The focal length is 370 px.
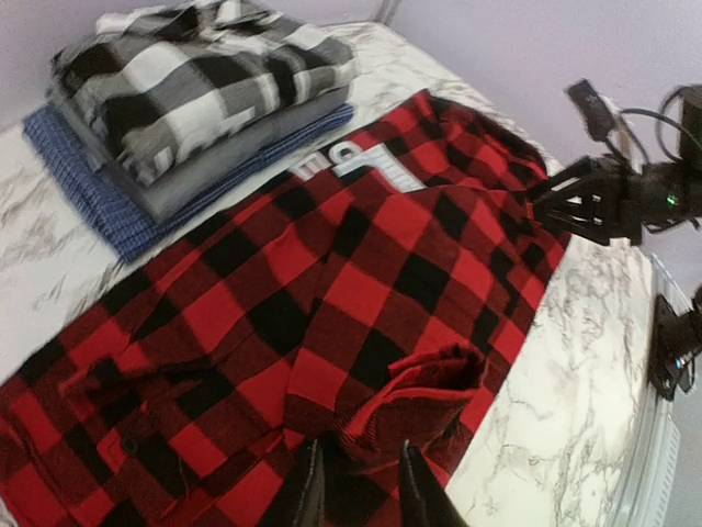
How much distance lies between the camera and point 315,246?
0.945ft

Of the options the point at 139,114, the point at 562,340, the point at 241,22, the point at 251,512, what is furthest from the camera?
the point at 562,340

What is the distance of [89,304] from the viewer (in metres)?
0.211

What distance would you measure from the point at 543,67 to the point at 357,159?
45.4 centimetres

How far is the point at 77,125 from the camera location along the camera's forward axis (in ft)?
0.733

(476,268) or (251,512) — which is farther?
(476,268)

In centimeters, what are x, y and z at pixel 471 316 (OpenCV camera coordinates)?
(9.3, 3.8, 29.4)

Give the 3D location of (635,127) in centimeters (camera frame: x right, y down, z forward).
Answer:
(47.9, -24.6, 48.2)

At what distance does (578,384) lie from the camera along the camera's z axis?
0.324m

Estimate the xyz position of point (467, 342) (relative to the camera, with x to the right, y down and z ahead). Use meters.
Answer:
(0.088, 0.057, 0.285)

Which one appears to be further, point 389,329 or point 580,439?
point 580,439

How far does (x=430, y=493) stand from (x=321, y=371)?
0.576 feet

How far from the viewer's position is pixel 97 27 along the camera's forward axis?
0.221 m

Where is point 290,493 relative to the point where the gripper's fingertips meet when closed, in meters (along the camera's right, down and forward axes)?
(-0.015, -0.006, -0.024)

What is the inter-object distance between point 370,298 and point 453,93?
17.12 inches

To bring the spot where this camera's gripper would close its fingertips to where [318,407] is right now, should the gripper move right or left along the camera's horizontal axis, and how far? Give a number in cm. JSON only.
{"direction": "left", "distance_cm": 2.6}

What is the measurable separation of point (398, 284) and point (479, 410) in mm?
118

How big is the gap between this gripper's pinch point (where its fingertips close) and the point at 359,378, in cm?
15.1

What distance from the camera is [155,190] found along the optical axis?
8.84 inches

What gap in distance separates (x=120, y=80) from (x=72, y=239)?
0.125 metres

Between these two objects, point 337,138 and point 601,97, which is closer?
point 601,97

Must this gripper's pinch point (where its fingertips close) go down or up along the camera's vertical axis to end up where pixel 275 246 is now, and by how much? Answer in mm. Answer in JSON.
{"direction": "up", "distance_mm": 71}

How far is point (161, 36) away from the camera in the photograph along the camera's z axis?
225 mm

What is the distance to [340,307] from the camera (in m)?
0.263

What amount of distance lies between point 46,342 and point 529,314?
40.8 centimetres

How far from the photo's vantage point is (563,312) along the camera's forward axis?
1.207 ft

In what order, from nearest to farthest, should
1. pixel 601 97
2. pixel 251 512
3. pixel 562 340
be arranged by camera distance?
pixel 251 512 → pixel 601 97 → pixel 562 340
